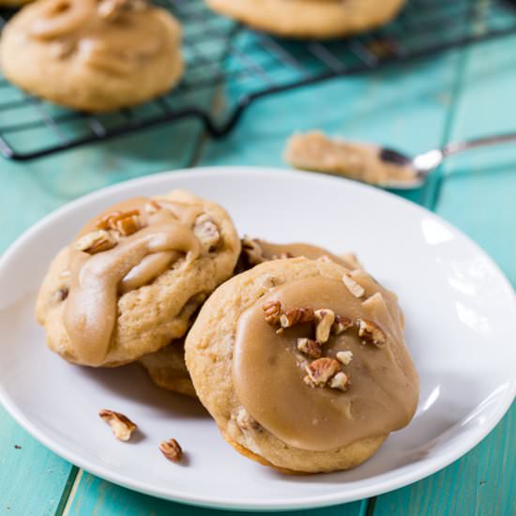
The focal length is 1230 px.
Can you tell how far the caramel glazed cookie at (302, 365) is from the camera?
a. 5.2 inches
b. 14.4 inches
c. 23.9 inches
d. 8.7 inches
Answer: b. 14.4 inches
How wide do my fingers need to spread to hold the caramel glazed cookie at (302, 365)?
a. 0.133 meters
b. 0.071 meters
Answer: b. 0.071 meters
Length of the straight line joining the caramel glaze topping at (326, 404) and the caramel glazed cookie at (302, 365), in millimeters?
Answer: 14 millimeters
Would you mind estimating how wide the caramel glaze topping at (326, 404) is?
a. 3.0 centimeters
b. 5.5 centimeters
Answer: b. 5.5 centimeters
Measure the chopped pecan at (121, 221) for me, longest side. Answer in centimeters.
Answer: 1.5 centimeters
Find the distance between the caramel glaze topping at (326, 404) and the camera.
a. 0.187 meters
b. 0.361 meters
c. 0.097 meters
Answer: b. 0.361 meters
